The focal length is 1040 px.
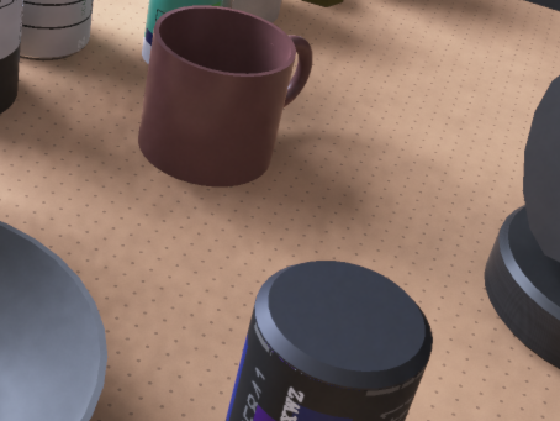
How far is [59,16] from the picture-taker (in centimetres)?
69.2

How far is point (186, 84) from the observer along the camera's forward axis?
1.955ft

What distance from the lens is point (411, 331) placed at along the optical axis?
1.230 feet

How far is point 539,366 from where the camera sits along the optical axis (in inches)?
22.14

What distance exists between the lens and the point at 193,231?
595 mm

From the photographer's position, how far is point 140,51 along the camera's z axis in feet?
2.460

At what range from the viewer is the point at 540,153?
22.45 inches
